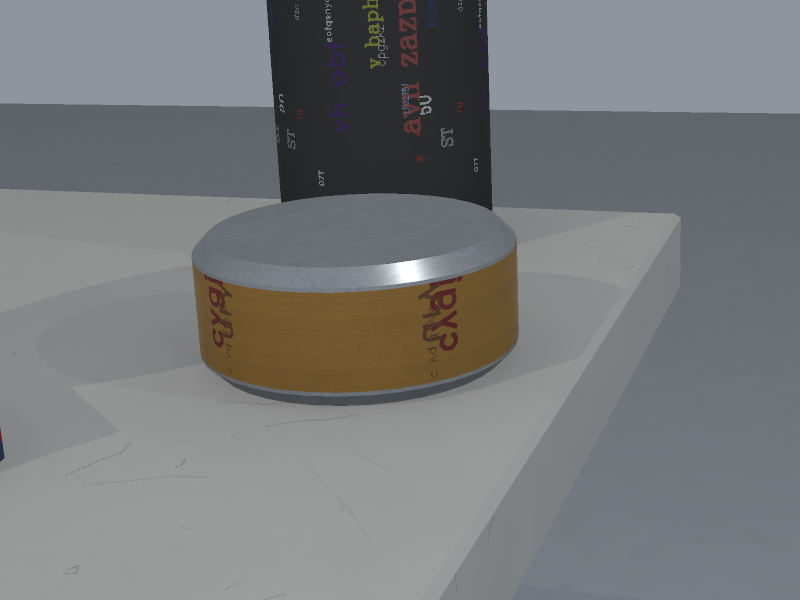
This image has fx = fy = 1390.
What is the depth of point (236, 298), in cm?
33.7
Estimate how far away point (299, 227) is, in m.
0.37
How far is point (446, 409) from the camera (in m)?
0.33
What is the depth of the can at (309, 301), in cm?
35.5
